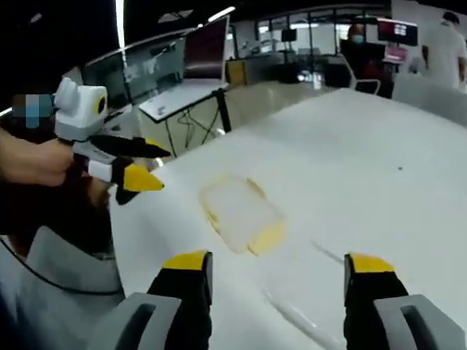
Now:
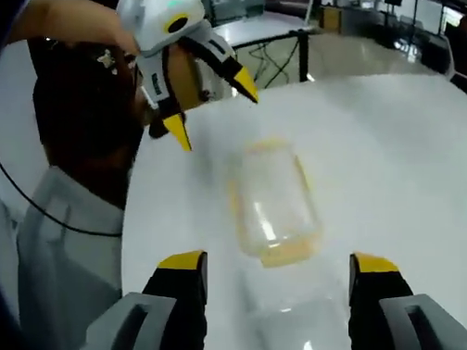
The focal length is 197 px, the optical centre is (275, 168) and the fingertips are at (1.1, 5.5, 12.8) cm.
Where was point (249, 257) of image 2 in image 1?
[239, 254]
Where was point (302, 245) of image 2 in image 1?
[275, 234]
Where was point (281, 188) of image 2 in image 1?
[244, 202]
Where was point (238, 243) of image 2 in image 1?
[228, 247]
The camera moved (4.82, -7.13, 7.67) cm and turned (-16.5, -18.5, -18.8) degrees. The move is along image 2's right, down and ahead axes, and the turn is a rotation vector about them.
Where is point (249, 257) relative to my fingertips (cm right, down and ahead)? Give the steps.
Same point in image 1: (239, 254)
Lens distortion: small
Without the rotation = (239, 254) rotated by (16.5, 18.5, 18.8) degrees = (288, 187)
Disparity in y = 187 - 257 = -70 px
Pixels from centre = 187 - 168 = 19 px
Depth = (focal length * move down - pixels from centre * move ahead) / disparity = (197 * (-7.13) - 19 * 7.67) / (-70) = (-1404.61 - 145.73) / (-70) = -1550.34 / (-70) = 22.1 cm
Right of the camera ~ -3.1 cm
Down from the camera ~ 10.8 cm
From the fingertips = (right, down, depth) - fingertips = (-3.1, 10.8, 22.1) - (1.1, 5.5, 12.8) = (-4.2, 5.3, 9.3) cm
Would closing now pinch that exact spot? no
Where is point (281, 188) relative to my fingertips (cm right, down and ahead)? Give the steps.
Same point in image 1: (244, 202)
Lens distortion: small
Without the rotation = (244, 202) rotated by (16.5, 18.5, 18.8) degrees = (308, 144)
Disparity in y = 144 - 188 = -44 px
Pixels from centre = 144 - 168 = -24 px
Depth = (focal length * move down - pixels from centre * move ahead) / disparity = (197 * (-7.13) - (-24) * 7.67) / (-44) = (-1404.61 - (-184.08)) / (-44) = -1220.53 / (-44) = 27.7 cm
Right of the camera = (x - centre x) * depth / focal length = (281 - 275) * 27.7 / 197 = 0.8 cm
Down from the camera = (y - centre y) * depth / focal length = (188 - 168) * 27.7 / 197 = 2.8 cm
From the fingertips = (right, down, depth) - fingertips = (0.8, 2.8, 27.7) - (1.1, 5.5, 12.8) = (-0.3, -2.7, 14.9) cm
Would closing now pinch that exact spot? no
